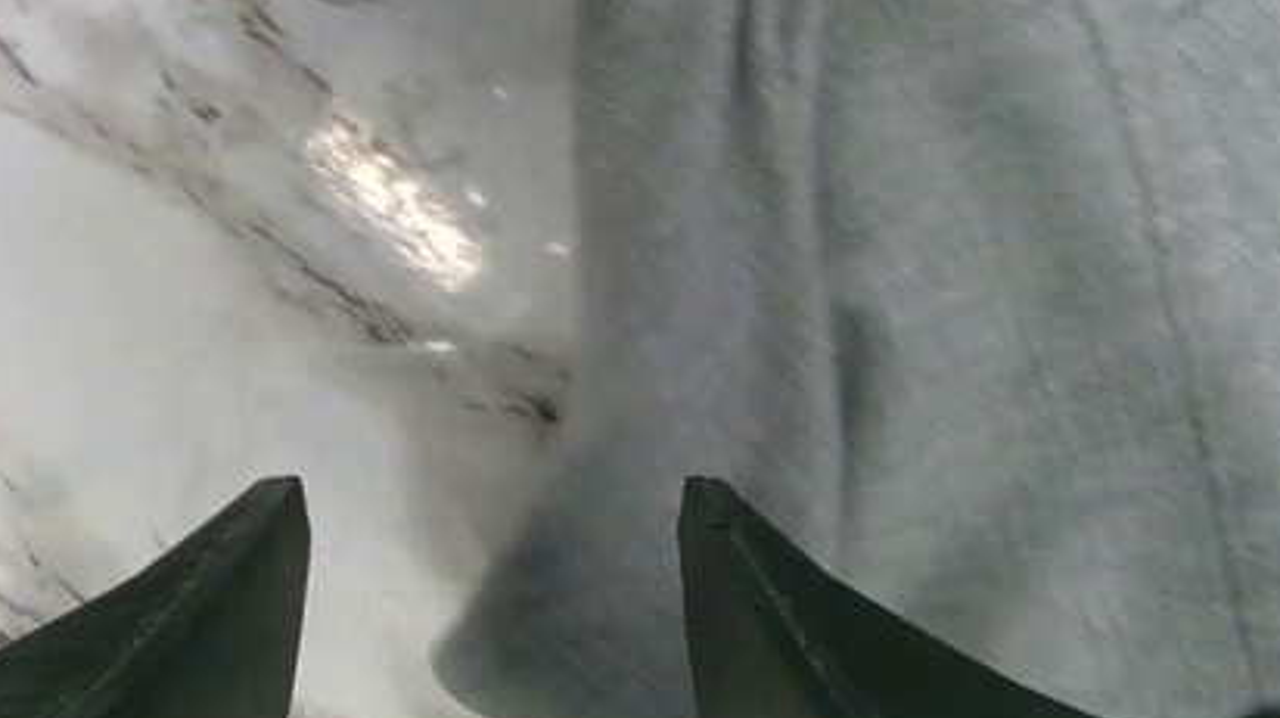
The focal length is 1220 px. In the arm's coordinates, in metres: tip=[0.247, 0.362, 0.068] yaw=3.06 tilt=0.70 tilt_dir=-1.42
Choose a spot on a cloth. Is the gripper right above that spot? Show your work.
Cloth: at (1051, 163)
Where the gripper would land: (554, 422)
Error right in the image: about 0.072 m
Error up in the image: about 0.040 m
Image right, in the arm's axes = (cos(yaw), sin(yaw)) = (cos(3.06), sin(3.06)) = (-0.997, 0.082)
Image up, in the arm's axes = (-sin(yaw), cos(yaw)) = (-0.082, -0.997)
Move = error right * image right + error up * image up = 0.072 * (-0.997, 0.082) + 0.040 * (-0.082, -0.997) = (-0.075, -0.034) m
Target = tip + move = (0.247, 0.362) + (-0.075, -0.034) = (0.172, 0.328) m
Distance to move = sqrt((-0.075)^2 + (-0.034)^2) = 0.082 m
Lined up (within 0.02 m)? 0.082 >= 0.02, so no
